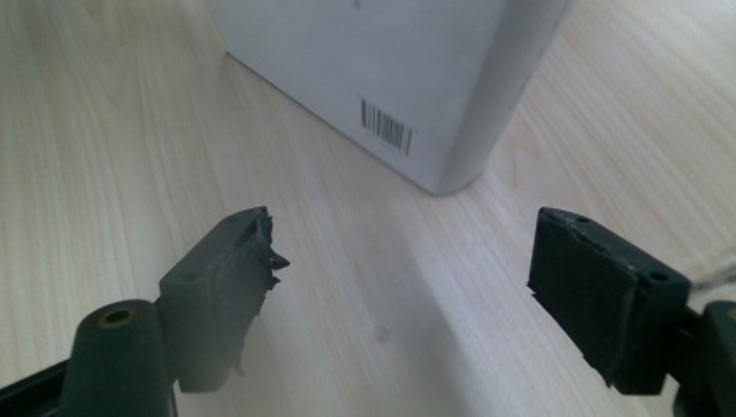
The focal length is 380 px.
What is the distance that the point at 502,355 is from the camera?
0.150 metres

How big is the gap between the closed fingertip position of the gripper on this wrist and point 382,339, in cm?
6.1

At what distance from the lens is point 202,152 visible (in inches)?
7.42

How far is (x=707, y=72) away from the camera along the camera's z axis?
8.29 inches

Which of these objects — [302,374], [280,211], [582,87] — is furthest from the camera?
[582,87]

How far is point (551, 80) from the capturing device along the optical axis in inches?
8.17

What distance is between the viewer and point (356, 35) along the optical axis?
13.5 cm

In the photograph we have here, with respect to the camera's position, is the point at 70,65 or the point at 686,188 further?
the point at 70,65

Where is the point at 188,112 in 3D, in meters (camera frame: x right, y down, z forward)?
(-0.095, -0.051, 0.198)

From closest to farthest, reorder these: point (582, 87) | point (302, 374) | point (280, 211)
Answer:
point (302, 374) → point (280, 211) → point (582, 87)

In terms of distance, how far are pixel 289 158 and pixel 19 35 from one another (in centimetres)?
18.3

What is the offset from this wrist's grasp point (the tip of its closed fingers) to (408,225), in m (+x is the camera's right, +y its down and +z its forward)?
(0.010, 0.001, 0.060)

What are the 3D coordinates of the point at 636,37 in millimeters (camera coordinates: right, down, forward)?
(159, -101, 221)

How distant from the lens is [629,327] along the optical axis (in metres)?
0.070

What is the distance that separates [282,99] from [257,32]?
36 millimetres

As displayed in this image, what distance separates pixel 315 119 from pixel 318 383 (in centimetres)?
12.6

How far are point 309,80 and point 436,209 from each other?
84 millimetres

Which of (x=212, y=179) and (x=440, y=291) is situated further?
(x=212, y=179)

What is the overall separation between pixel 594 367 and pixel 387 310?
8.7 cm

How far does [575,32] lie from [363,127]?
0.151 m

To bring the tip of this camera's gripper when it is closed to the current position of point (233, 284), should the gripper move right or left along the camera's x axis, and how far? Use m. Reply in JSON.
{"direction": "left", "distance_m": 0.036}

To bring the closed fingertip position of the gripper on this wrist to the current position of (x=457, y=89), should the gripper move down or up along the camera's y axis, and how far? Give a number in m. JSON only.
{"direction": "up", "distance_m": 0.046}

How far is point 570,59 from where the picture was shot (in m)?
0.214

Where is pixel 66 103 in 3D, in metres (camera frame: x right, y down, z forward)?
(-0.160, -0.056, 0.200)

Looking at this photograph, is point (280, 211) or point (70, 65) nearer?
point (280, 211)

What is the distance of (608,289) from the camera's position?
75 millimetres

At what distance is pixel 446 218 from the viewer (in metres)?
0.174
